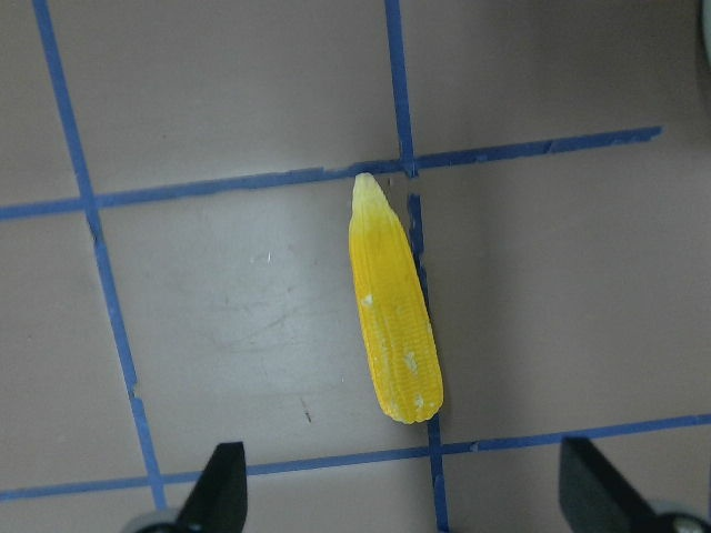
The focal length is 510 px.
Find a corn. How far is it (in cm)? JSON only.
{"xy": [398, 339], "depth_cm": 35.0}
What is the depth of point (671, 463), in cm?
43.7
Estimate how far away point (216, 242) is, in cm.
38.3
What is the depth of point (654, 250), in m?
0.39
